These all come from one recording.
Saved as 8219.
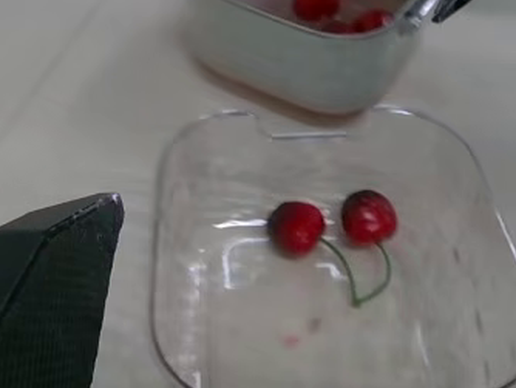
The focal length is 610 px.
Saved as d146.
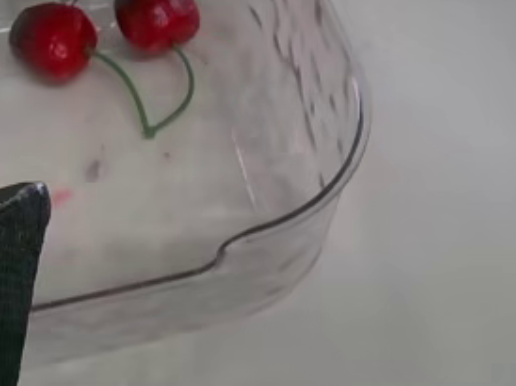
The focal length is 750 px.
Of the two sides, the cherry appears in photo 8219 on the right.
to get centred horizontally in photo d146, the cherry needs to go right.
